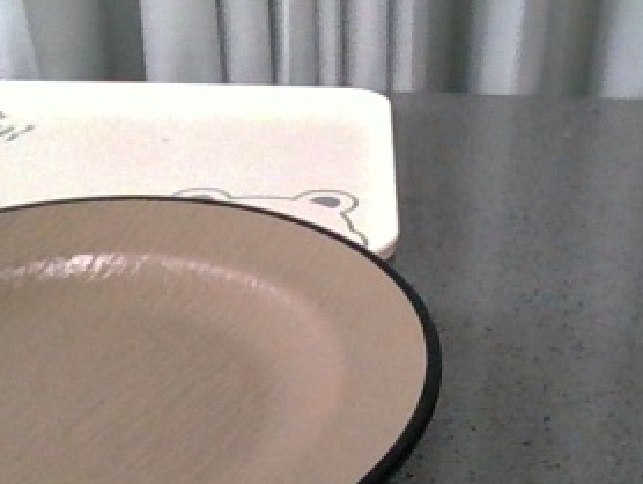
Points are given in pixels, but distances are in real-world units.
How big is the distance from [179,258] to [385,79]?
39.3cm

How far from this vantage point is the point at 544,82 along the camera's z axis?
2.420ft

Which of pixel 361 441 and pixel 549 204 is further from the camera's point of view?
pixel 549 204

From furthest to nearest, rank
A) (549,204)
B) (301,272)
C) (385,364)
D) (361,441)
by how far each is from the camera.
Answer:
1. (549,204)
2. (301,272)
3. (385,364)
4. (361,441)

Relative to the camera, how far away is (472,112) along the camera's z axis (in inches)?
26.53

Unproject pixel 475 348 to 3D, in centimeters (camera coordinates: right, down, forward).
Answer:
(6.4, 4.4, 37.6)

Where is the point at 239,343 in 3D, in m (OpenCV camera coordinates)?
(-0.029, 0.037, 0.333)

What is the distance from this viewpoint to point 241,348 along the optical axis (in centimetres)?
33.0

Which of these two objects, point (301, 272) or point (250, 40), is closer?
point (301, 272)

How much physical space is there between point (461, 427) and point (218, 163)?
0.948 feet

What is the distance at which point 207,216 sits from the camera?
37.3 cm

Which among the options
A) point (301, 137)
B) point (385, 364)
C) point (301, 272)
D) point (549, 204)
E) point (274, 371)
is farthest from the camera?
point (301, 137)

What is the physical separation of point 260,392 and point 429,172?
28.9 cm

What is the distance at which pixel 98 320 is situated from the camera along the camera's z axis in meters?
0.352

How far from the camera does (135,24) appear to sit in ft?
2.416

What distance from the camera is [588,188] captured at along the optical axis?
543 mm

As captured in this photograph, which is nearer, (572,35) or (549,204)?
(549,204)

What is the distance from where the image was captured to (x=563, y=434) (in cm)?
32.2

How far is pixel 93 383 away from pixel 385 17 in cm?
45.3

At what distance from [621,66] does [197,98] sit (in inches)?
12.90

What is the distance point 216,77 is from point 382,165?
0.236 metres

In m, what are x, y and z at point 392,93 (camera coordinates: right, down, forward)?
(0.054, -0.111, 0.715)

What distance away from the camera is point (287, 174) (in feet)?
1.804
